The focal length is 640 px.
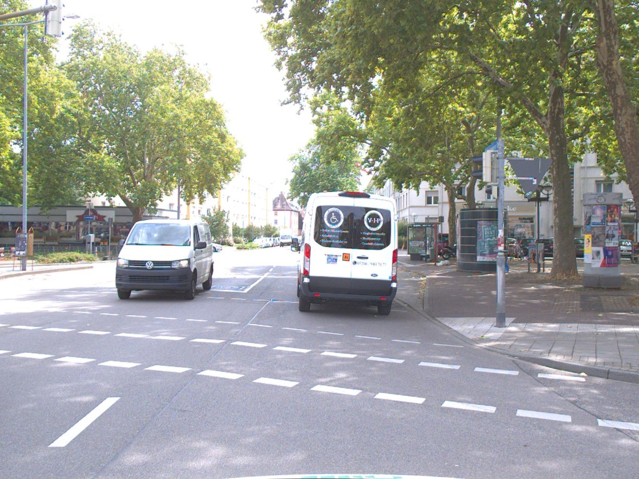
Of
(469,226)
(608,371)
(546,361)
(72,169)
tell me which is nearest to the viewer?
(608,371)

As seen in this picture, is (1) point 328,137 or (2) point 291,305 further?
(1) point 328,137

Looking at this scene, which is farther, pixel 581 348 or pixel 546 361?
pixel 581 348

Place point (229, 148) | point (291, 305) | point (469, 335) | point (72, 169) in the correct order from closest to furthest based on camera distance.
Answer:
point (469, 335), point (291, 305), point (72, 169), point (229, 148)

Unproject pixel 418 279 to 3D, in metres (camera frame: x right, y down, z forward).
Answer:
(4.26, 1.63, 27.70)

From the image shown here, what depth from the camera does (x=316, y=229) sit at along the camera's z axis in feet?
41.9

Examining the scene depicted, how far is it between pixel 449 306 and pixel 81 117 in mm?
42221

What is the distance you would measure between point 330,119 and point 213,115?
1458cm

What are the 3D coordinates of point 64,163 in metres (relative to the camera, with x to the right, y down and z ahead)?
(-21.89, -6.22, 55.14)

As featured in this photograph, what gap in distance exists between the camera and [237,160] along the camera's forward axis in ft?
179

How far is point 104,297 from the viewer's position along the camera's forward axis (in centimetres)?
1654

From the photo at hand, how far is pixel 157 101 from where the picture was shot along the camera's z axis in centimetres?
5003

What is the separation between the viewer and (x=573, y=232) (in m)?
23.3

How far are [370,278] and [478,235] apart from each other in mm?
17138

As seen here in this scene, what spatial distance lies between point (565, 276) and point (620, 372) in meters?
15.8

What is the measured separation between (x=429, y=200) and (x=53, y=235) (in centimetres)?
4295

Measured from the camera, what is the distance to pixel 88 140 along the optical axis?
191 ft

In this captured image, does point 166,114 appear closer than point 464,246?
No

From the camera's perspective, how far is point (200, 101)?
170 ft

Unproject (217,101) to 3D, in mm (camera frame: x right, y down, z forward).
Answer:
(-8272, -10632, 52126)

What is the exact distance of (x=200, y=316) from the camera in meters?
12.6

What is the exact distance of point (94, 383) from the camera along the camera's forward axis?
662cm

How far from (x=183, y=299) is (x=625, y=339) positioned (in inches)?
395
